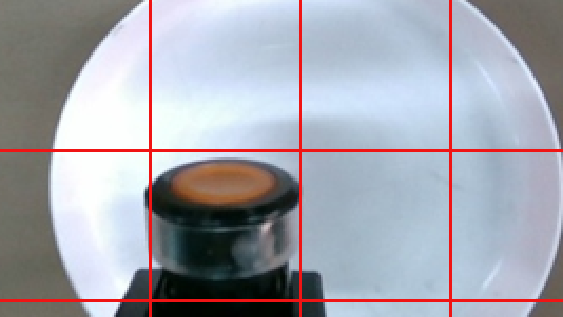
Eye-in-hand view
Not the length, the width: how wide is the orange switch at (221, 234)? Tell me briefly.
Best guess: 0.031 meters.
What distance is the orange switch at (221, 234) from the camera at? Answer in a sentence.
It's 0.131 meters away.
